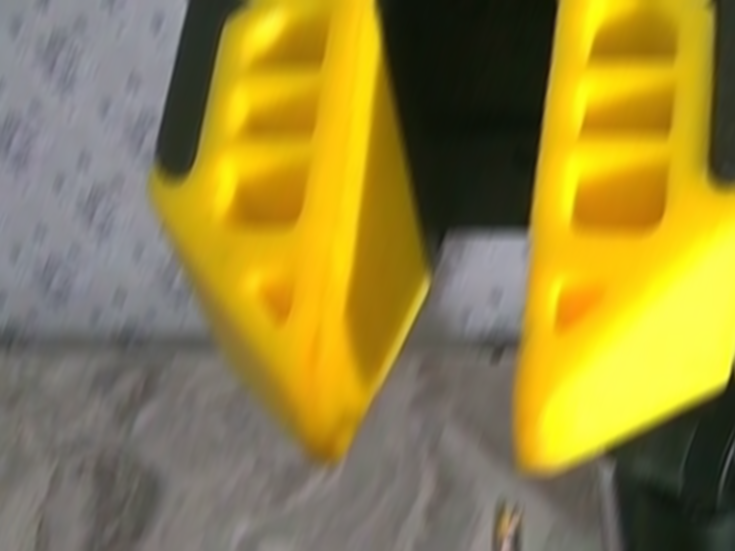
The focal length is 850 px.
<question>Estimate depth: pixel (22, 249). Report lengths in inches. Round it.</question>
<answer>Roughly 32 inches.</answer>
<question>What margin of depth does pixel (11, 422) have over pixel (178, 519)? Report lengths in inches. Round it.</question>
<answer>5 inches, approximately.</answer>
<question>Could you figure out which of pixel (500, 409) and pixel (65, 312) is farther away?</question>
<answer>That's pixel (65, 312).</answer>
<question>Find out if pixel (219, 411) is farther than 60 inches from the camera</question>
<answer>nope</answer>
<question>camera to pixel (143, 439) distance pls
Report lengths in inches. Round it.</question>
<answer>Pixel (143, 439) sits about 25 inches away.</answer>
